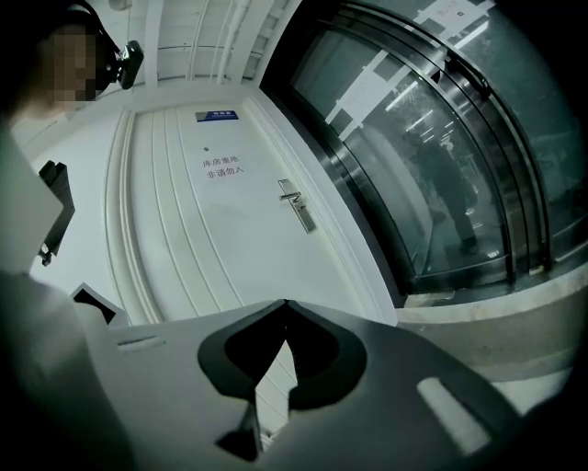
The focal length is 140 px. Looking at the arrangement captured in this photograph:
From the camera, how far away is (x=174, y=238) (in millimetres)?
427

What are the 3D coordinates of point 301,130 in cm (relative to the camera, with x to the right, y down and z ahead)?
(6.9, -79.0, 93.4)

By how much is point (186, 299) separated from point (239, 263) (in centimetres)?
23.8

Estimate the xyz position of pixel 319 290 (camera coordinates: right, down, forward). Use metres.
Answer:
(0.126, 0.280, 0.632)

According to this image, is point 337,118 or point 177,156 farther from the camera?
point 337,118

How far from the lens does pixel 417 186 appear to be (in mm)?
603

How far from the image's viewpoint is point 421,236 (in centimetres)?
66.9

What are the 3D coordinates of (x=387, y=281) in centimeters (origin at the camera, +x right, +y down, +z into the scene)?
(64.5, 33.5, 81.4)

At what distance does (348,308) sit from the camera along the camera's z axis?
0.67 m

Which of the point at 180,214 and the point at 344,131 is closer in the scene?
the point at 180,214

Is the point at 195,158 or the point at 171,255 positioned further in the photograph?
the point at 195,158

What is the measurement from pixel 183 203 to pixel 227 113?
2.482 ft

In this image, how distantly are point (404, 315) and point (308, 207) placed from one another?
1.04 metres

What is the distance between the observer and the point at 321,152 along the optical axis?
90.9 centimetres

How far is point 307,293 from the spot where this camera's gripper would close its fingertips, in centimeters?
54.9

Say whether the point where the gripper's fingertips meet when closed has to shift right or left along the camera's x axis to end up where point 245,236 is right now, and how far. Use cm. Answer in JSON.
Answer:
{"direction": "left", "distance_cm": 19.1}

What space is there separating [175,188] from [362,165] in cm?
105.0

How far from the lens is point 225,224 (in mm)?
539

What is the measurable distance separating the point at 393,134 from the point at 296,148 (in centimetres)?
61.3

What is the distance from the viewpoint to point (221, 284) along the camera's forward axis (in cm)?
46.3

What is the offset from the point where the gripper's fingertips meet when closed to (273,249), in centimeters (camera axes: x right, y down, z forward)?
(-7.9, 2.5, 49.4)

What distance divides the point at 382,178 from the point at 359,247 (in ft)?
1.52

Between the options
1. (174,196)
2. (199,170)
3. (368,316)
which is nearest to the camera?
(174,196)

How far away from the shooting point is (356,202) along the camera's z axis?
2.795 feet

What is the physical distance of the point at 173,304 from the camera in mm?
359

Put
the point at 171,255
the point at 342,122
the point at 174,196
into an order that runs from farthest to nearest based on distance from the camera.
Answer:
1. the point at 342,122
2. the point at 174,196
3. the point at 171,255

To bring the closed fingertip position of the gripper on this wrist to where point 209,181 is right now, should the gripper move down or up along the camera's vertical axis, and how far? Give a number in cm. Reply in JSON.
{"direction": "up", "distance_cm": 28.4}
